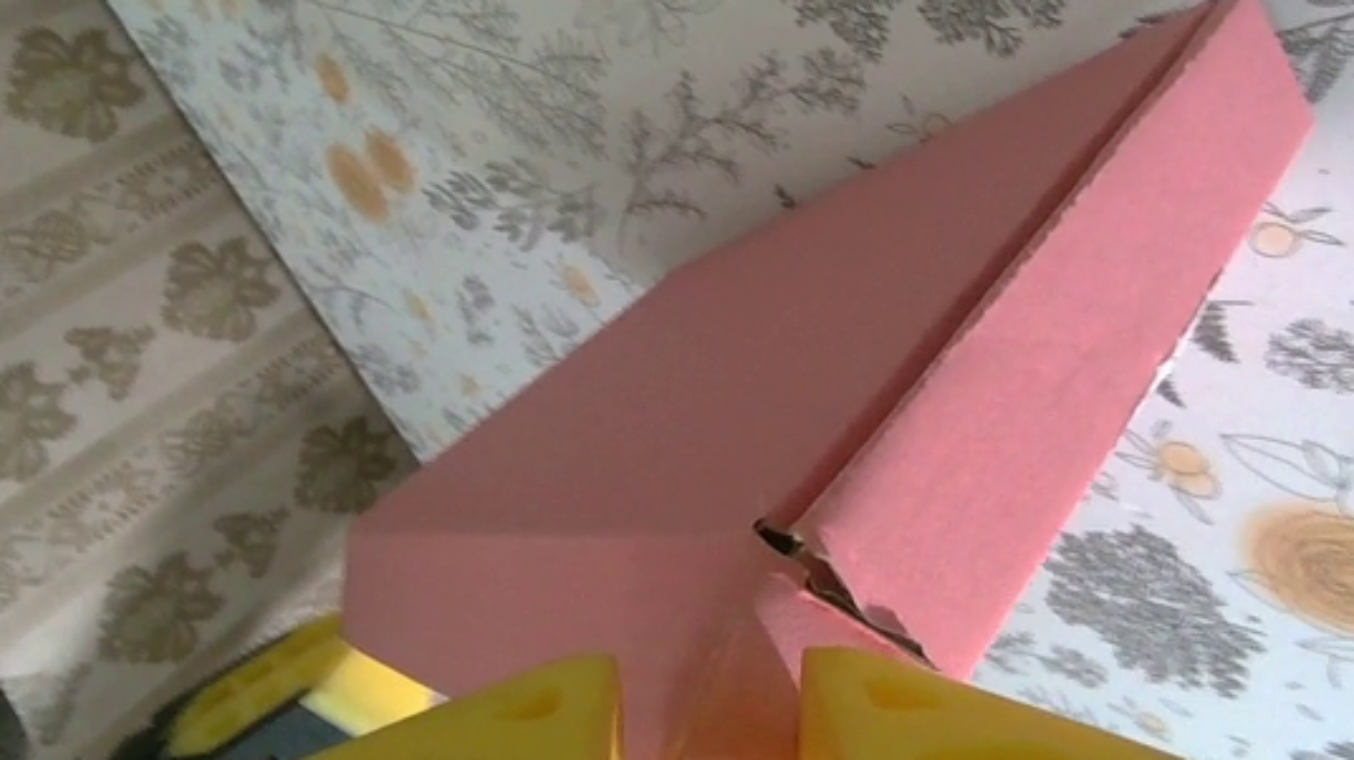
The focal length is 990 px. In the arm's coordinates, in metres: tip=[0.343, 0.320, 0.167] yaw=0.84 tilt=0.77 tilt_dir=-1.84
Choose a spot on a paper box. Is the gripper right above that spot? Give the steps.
Paper box: pixel (903, 372)
Where the gripper would land: (932, 440)
Gap right in the picture ≈ -0.008 m
Gap up in the picture ≈ 0.000 m
Picture right, in the arm's axes = (cos(yaw), sin(yaw)) = (cos(0.84), sin(0.84)) = (0.667, 0.745)
Picture up, in the arm's axes = (-sin(yaw), cos(yaw)) = (-0.745, 0.667)
Move = gap right · picture right + gap up · picture up = -0.008 · (0.667, 0.745) + 0.000 · (-0.745, 0.667) = (-0.005, -0.006) m
Target = tip + move = (0.343, 0.320) + (-0.005, -0.006) = (0.338, 0.314) m
Length of the move = √((-0.005)² + (-0.006)²) = 0.008 m
Lined up (within 0.02 m)? 0.008 < 0.02, so yes
